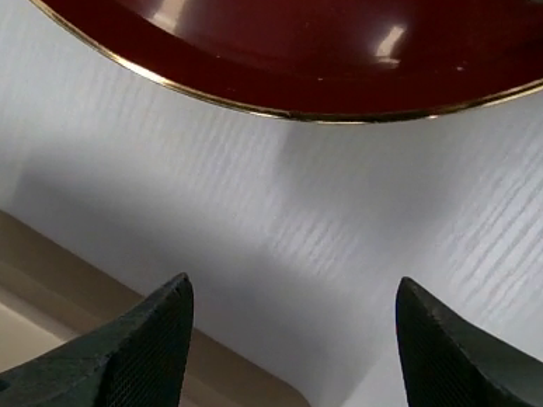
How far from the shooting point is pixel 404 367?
0.417ft

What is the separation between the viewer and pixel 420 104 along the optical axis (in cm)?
16.2

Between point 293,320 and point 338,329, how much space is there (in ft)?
0.061

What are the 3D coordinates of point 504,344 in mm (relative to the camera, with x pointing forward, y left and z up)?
(91, -40, -24)

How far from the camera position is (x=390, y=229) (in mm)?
199

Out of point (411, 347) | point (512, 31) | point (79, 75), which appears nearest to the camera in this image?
point (411, 347)

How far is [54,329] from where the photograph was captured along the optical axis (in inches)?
6.71

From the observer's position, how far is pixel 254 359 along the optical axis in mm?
231

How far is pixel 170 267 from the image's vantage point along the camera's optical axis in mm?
228

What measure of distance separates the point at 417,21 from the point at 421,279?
0.092m

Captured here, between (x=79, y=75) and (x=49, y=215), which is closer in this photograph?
(x=79, y=75)

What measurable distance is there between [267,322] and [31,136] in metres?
0.121

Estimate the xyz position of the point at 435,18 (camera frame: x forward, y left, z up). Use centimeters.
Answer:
(16.9, -5.1, 5.7)

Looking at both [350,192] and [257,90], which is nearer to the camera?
[257,90]

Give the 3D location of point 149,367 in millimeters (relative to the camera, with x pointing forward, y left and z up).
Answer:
(105, 23, -31)

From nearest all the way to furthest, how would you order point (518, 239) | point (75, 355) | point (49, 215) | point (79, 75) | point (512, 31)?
point (75, 355)
point (512, 31)
point (518, 239)
point (79, 75)
point (49, 215)

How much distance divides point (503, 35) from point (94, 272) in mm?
178

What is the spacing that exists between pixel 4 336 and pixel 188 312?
0.234 ft

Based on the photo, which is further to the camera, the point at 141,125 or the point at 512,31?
the point at 141,125

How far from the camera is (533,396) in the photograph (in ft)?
0.220

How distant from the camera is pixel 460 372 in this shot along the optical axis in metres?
0.083

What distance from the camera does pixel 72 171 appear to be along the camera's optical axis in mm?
227

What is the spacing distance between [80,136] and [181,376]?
0.406ft
